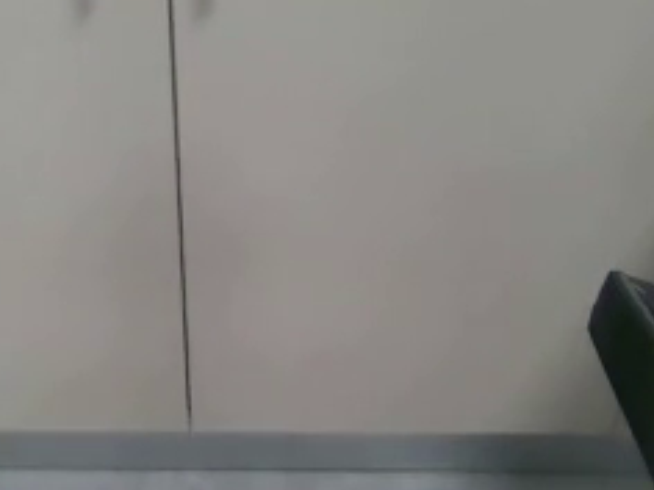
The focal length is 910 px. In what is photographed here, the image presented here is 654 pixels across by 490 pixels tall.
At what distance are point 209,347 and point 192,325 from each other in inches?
1.21

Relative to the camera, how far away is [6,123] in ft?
2.194

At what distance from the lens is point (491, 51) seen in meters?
0.681

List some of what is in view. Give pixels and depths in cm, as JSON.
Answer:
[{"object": "cabinet doors", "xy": [142, 117], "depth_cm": 67.9}]

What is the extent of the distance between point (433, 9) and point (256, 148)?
0.530 feet

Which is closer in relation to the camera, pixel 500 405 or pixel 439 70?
pixel 439 70

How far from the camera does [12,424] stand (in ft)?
2.770

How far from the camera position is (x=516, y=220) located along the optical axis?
76.9 centimetres

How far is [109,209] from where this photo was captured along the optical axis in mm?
721

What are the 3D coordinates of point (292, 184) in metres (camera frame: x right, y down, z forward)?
(-0.030, -0.047, 0.726)

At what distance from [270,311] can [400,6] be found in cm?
28.5

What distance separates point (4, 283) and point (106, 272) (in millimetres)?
92

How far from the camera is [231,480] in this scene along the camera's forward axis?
96.7 cm

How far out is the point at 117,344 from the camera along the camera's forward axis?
803 mm

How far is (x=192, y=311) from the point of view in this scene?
791 millimetres

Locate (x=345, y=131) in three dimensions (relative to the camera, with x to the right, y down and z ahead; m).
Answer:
(0.011, -0.085, 0.705)

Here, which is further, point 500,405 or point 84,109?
point 500,405
